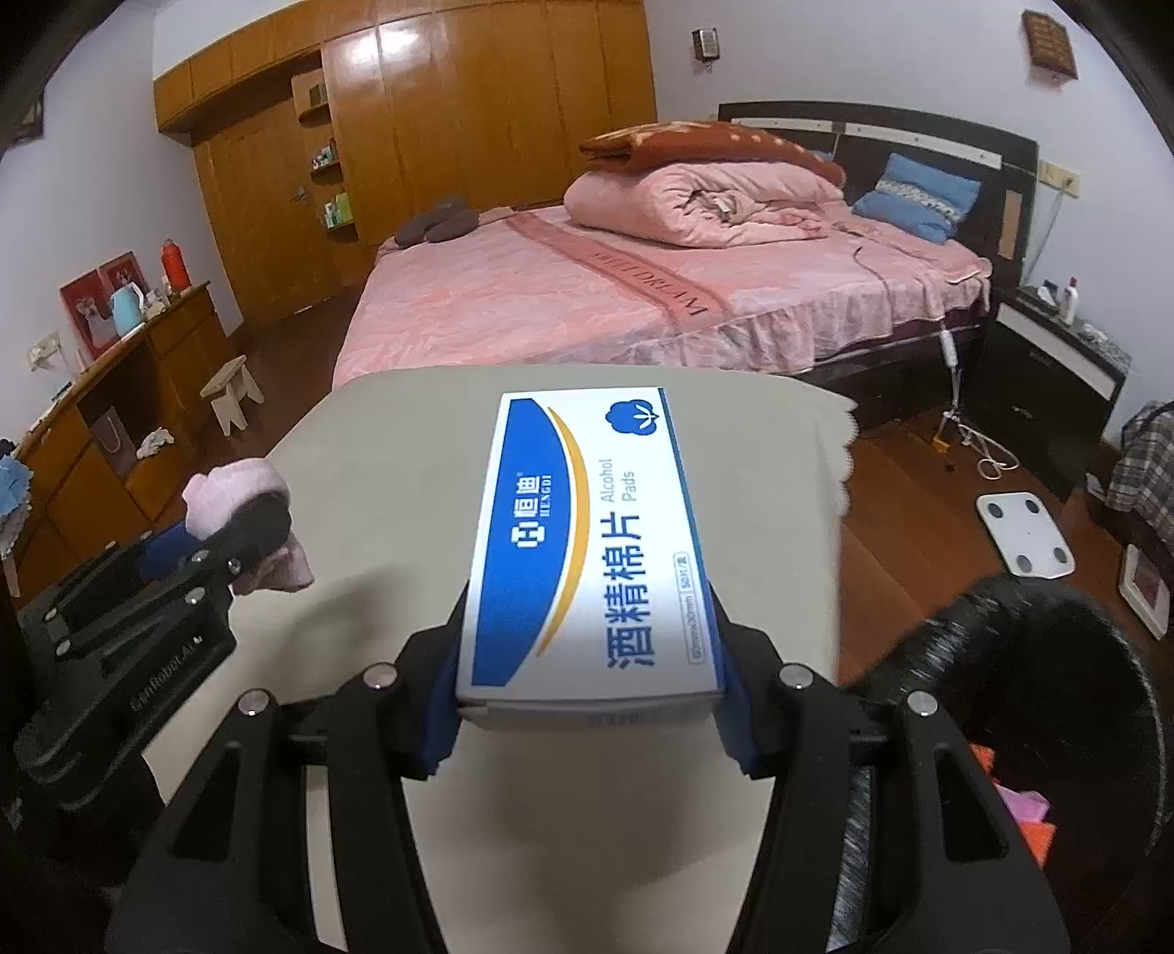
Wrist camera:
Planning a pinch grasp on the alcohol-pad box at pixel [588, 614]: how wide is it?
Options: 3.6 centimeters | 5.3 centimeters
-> 5.3 centimeters
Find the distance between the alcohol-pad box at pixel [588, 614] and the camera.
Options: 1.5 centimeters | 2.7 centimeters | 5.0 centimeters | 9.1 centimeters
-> 9.1 centimeters
